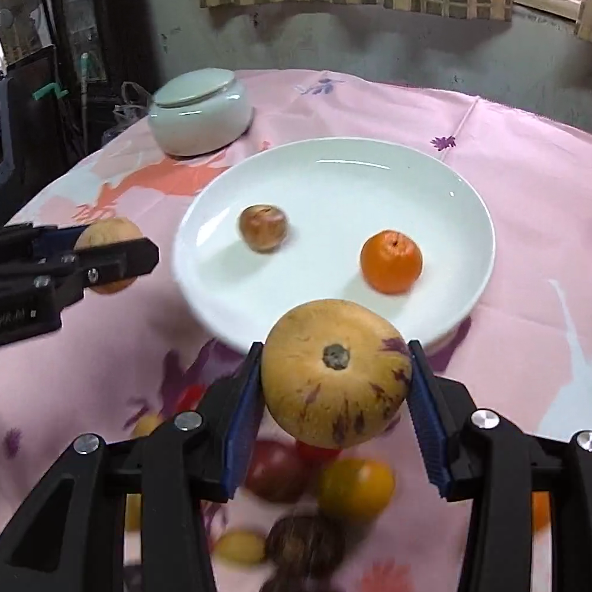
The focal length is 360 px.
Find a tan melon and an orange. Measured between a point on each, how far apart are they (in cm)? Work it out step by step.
Tan melon: at (335, 365), depth ≈ 9.5 cm
Orange: at (390, 258), depth ≈ 24.7 cm
Difference in the image plane ≈ 4.6 cm
Depth difference = 24.7 - 9.5 = 15.2 cm
Straight-line distance = √(difference in the image plane² + depth difference²) = √(4.6² + 15.2²) = 15.9 cm
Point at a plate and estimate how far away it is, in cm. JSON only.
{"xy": [341, 191], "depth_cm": 34.5}
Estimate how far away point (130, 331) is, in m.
0.252
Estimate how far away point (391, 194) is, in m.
0.338
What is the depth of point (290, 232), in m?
0.314
